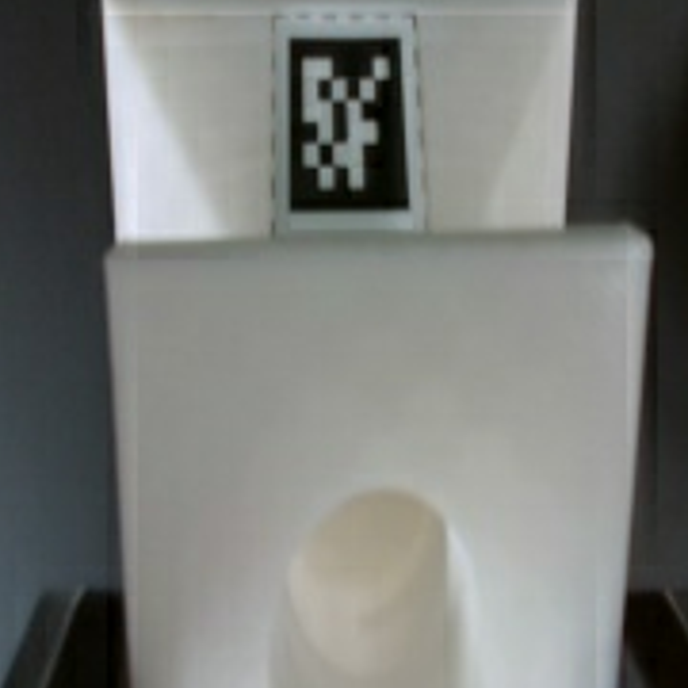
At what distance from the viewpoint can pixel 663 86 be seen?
12.6cm

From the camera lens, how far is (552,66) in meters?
0.097

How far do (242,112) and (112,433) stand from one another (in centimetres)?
5.9

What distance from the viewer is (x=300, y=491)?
0.066 metres

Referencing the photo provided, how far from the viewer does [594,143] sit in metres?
0.127

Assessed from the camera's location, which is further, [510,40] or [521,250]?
[510,40]

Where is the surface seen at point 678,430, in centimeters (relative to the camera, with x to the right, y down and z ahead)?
(7.6, 1.1, 14.0)

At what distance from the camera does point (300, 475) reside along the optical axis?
66 mm

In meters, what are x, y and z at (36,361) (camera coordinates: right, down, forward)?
(-0.064, 0.002, 0.124)

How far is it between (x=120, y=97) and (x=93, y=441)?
0.054 meters

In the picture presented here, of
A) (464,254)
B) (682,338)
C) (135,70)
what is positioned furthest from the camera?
(682,338)

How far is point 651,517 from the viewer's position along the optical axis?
0.468 feet

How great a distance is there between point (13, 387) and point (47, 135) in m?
0.031

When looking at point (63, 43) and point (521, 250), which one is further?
point (63, 43)

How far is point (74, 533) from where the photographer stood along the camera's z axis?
13.1 centimetres

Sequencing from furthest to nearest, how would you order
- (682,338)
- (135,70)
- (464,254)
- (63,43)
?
(682,338) → (63,43) → (135,70) → (464,254)

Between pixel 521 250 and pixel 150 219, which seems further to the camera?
pixel 150 219

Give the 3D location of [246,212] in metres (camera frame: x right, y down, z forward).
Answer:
(-0.015, -0.011, 0.091)

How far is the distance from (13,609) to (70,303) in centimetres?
4.2

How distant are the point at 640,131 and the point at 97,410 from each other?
0.388 ft

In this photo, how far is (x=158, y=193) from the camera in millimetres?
91

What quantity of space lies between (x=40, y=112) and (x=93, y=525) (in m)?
0.050

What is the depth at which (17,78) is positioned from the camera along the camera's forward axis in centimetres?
11.4
